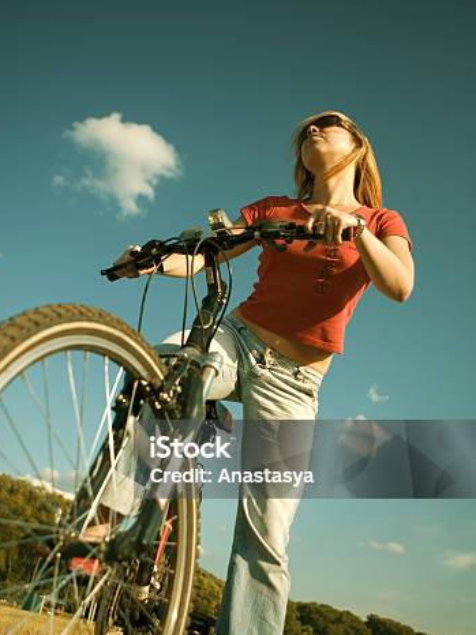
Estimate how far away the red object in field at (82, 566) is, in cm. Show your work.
Edge pixels: (68, 566), (100, 566)
Actual size ≈ 8.9 cm
Size in pixels = 100 - 68 = 32 px
Focal length ≈ 600 px
Distance from the camera = focal length × actual size / size in pixels = 600 × 8.9 / 32 = 166.9 cm
